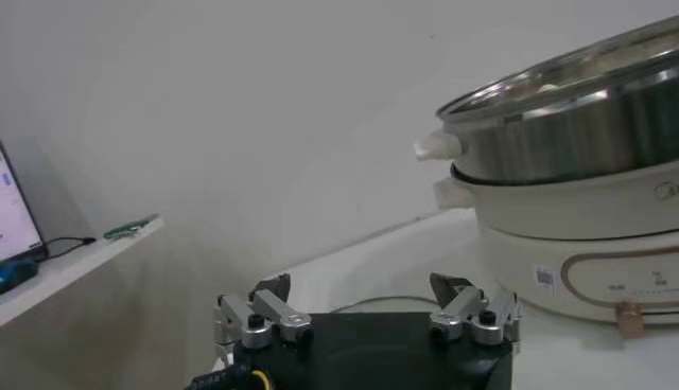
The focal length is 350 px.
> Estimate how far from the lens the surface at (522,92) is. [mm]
475 millimetres from the camera.
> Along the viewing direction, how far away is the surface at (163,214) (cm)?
75.0 centimetres or so.
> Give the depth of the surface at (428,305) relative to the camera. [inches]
Close to 17.3 inches.
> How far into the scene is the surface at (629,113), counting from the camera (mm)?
It's 238 millimetres away.
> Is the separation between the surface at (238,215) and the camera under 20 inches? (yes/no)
No
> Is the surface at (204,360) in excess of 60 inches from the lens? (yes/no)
No
